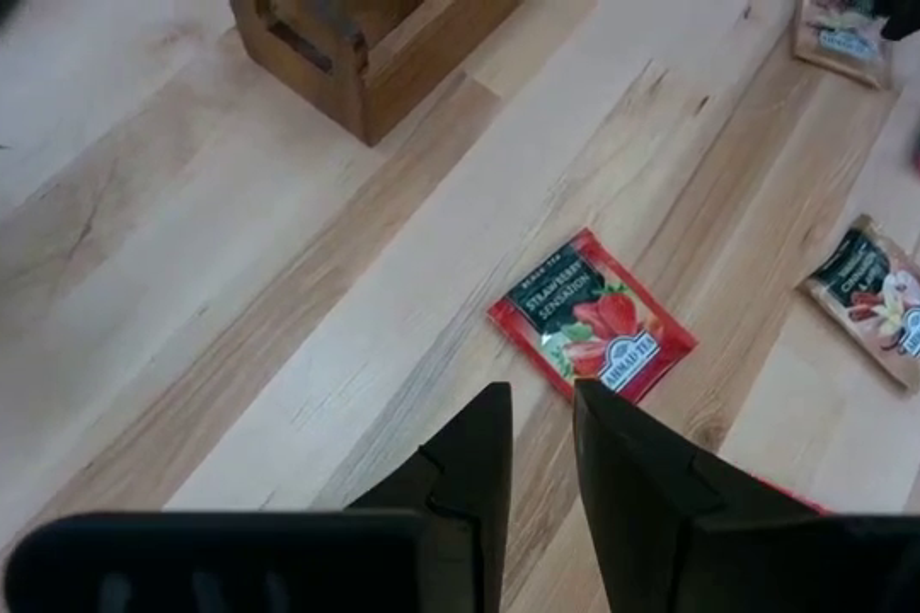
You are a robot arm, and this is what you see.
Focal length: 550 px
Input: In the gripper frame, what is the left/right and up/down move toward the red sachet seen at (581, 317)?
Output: Go 2.8 centimeters right and 3.3 centimeters down.
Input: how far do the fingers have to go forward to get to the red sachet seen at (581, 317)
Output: Close to 13.8 centimeters.
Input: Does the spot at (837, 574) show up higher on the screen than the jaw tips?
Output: No.
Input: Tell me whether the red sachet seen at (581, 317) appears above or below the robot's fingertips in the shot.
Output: In the shot, the red sachet seen at (581, 317) is above the robot's fingertips.
